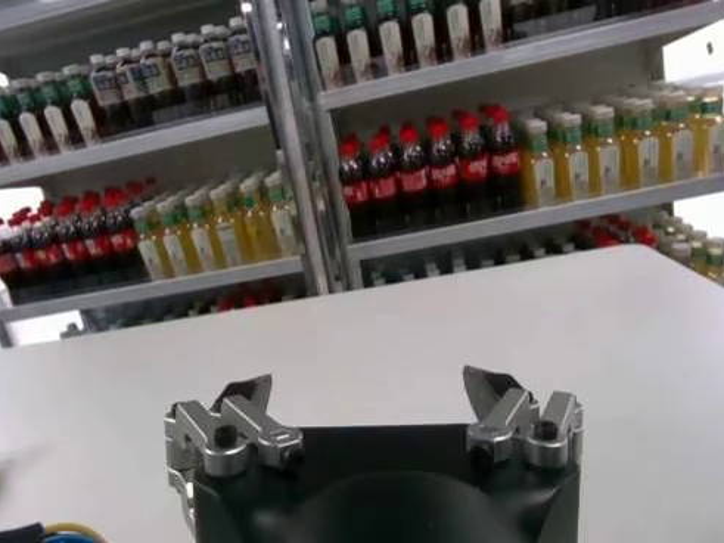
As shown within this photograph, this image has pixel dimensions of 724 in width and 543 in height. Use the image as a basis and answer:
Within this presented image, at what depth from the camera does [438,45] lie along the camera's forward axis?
43.58 inches

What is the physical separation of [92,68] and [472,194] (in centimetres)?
97.9

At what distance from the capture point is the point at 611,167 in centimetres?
109.1

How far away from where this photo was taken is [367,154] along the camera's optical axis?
3.791 feet

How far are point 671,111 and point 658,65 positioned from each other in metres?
0.38

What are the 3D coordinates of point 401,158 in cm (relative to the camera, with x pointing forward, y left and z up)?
(114.1, -9.2, 26.2)

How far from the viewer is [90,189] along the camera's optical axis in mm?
1537

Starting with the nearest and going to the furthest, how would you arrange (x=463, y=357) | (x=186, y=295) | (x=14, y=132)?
(x=463, y=357), (x=14, y=132), (x=186, y=295)

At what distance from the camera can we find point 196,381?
505mm

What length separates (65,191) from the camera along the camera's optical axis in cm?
156.3

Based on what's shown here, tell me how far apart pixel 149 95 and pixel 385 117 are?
2.040 ft

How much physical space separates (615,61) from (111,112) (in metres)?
1.33

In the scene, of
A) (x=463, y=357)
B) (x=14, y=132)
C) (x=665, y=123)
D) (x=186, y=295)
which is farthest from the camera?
(x=186, y=295)

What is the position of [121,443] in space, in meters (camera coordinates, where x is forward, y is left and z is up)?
(0.421, 0.210, -0.150)

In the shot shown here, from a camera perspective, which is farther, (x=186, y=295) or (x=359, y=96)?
(x=186, y=295)

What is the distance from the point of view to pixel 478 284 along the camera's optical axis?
598 millimetres

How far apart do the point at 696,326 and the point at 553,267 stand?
0.649ft

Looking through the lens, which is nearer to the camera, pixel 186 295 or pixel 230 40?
pixel 230 40

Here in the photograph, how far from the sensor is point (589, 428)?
1.070ft

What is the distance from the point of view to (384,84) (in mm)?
1084

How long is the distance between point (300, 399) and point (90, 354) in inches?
14.27

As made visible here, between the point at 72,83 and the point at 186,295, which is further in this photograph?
the point at 186,295

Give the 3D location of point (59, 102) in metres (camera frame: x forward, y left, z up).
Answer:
(1.197, 0.747, 0.417)
